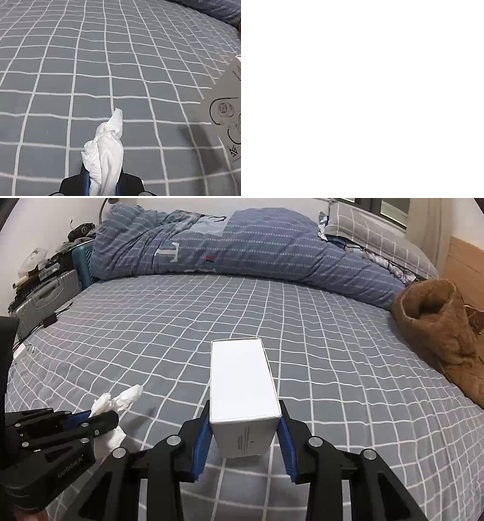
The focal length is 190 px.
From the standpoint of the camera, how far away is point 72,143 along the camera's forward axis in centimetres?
17.8

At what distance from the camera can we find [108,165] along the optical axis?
0.095 m

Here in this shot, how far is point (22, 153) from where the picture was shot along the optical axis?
15.6cm

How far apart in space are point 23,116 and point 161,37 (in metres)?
0.332

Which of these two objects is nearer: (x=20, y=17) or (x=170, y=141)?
(x=170, y=141)

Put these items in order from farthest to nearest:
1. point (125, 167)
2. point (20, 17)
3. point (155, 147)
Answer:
point (20, 17)
point (155, 147)
point (125, 167)

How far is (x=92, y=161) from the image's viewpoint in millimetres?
95

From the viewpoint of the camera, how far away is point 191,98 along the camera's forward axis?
0.269 m

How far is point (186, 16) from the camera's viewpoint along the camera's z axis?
1.901ft

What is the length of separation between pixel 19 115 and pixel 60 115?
0.157 feet

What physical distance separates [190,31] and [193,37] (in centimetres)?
4.4

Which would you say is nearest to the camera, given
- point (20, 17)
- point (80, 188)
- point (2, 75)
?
point (80, 188)

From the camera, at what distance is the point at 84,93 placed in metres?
0.230

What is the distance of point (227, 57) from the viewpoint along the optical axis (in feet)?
1.421

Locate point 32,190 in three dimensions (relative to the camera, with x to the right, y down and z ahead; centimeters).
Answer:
(-7.6, 8.0, 13.6)

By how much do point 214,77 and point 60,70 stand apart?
0.284 meters

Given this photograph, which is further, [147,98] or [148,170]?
[147,98]

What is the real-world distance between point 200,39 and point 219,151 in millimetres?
355

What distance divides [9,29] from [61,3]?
0.189m

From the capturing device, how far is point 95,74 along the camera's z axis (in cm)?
25.9

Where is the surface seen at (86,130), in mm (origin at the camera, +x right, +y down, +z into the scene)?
(-36, 34, 192)

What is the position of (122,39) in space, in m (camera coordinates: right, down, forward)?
(0.005, -0.116, 0.354)

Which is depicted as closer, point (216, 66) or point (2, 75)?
point (2, 75)
